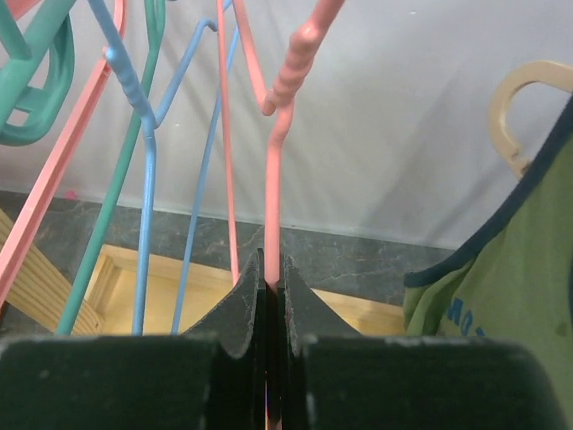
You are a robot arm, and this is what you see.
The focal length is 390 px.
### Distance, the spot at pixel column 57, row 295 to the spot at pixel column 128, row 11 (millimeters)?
About 296 millimeters.

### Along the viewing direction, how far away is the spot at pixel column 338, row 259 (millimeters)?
Somewhere near 656 millimeters.

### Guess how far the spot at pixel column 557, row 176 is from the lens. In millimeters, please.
277 millimeters from the camera.

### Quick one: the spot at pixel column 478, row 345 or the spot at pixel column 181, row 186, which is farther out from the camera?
the spot at pixel column 181, row 186

